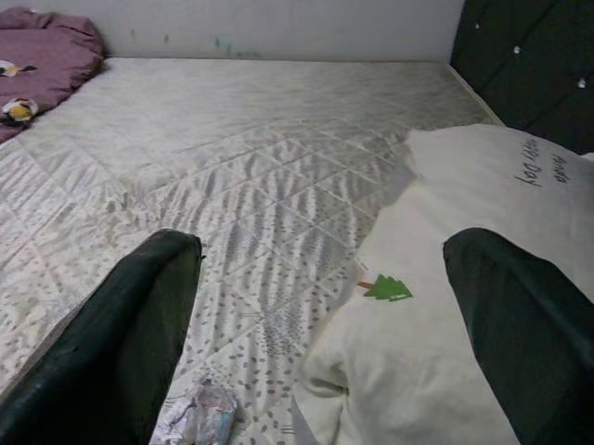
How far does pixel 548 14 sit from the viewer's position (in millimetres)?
801

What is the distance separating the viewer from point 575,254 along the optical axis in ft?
1.291

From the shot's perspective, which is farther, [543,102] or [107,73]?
[107,73]

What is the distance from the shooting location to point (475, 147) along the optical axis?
567 mm

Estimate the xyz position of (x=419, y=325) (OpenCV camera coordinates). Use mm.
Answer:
(115, 99, 355)

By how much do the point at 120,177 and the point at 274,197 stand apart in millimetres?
324

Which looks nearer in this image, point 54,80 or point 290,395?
point 290,395

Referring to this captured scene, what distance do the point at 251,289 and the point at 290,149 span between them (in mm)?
404

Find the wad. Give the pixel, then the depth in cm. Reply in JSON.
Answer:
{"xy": [200, 417], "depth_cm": 39.0}

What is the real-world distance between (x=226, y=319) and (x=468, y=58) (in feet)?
3.569

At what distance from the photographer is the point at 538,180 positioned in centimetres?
48.6

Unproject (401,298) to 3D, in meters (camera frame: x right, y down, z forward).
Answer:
(0.104, 0.078, 0.377)

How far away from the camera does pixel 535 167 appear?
0.511 m

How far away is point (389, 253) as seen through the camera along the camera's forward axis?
0.434 metres

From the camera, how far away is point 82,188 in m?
0.741

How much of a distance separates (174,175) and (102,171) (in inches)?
6.14

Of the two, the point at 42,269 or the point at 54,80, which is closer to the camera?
the point at 42,269

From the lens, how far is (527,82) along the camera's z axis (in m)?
0.862
